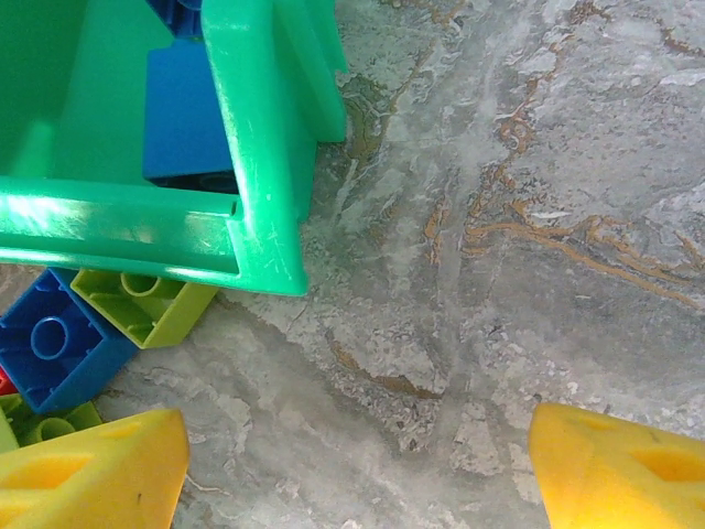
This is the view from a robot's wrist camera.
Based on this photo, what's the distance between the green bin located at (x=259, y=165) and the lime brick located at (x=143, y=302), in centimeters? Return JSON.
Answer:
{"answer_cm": 7.5}
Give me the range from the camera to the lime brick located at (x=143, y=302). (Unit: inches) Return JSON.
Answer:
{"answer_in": 5.3}
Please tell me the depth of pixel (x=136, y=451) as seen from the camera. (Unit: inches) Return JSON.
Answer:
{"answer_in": 2.9}
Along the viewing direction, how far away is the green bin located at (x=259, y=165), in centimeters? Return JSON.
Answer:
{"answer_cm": 8.4}
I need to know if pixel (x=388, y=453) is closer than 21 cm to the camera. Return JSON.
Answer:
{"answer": true}
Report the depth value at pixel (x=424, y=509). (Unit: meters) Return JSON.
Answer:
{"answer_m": 0.125}
